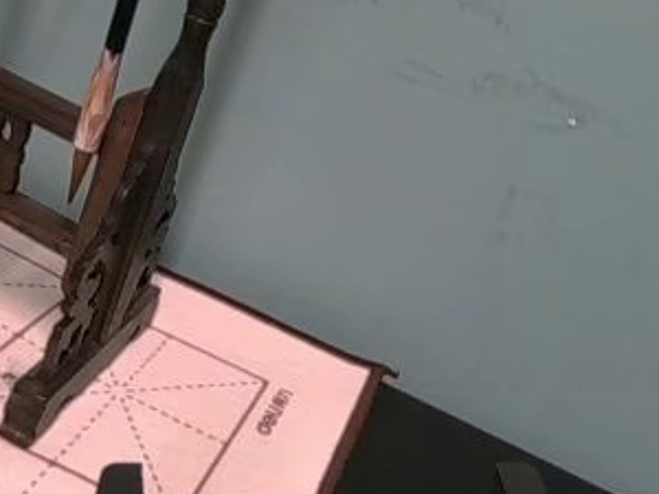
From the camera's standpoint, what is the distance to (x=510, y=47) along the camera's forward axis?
1.225ft

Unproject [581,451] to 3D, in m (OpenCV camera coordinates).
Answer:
(0.121, 0.099, 0.429)

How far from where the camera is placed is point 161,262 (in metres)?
0.45

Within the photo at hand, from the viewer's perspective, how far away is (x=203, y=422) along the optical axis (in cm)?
35.3

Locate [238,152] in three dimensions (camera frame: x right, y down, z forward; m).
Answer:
(-0.045, -0.046, 0.418)

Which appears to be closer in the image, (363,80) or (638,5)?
(638,5)

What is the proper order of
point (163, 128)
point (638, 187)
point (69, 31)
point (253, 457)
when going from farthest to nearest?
point (69, 31) → point (638, 187) → point (253, 457) → point (163, 128)

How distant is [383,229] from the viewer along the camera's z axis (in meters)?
0.41

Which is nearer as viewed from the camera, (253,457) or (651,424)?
(253,457)

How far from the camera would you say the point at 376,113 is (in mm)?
397

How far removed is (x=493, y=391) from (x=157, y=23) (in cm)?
24.1

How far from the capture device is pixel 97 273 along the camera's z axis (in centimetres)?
30.9

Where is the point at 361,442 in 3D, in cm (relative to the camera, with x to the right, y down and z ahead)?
(1.3, 8.4, 37.7)

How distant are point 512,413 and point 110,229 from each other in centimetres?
22.8

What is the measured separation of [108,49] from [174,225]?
0.16 m

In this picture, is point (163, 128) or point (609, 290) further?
point (609, 290)

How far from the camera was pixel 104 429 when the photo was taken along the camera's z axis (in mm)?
330

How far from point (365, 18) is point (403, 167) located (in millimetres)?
70

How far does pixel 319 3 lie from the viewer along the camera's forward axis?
0.39 meters

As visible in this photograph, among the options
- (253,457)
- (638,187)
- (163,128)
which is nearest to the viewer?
(163,128)

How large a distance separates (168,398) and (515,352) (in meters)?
0.17

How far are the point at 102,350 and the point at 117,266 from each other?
0.141 ft

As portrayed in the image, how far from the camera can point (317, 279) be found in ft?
1.42
